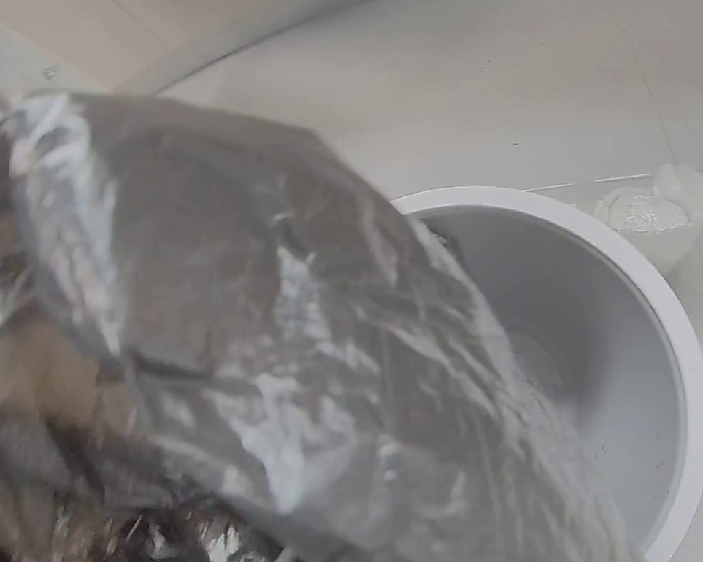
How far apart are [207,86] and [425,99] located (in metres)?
0.534

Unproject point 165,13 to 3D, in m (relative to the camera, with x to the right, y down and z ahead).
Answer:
(-0.358, -0.502, 0.577)

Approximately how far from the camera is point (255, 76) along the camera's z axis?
68.6 centimetres

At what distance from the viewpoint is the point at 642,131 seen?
35.2 centimetres

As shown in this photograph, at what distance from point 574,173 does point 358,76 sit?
368 millimetres

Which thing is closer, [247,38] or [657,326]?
[657,326]

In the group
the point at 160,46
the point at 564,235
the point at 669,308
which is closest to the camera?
the point at 669,308

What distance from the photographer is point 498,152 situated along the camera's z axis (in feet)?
1.405

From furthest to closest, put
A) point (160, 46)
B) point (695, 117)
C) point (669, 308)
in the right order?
point (160, 46)
point (695, 117)
point (669, 308)

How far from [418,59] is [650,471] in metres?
0.575

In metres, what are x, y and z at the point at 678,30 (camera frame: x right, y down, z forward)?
(0.446, -0.341, 0.345)

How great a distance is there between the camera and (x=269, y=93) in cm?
64.9

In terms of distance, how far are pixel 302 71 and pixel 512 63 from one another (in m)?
0.366

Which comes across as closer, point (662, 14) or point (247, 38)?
point (662, 14)

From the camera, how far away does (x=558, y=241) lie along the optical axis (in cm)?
16.8

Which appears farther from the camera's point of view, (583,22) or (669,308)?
(583,22)

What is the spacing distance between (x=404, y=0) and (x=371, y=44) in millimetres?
116

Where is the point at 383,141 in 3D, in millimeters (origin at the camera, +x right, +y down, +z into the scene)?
(44, -194, 507)

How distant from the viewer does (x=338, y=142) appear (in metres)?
0.544

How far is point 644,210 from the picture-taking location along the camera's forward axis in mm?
271

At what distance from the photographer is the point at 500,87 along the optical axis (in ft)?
1.464

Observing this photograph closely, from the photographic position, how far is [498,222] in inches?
7.11

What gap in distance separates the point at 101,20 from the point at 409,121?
65.2 cm
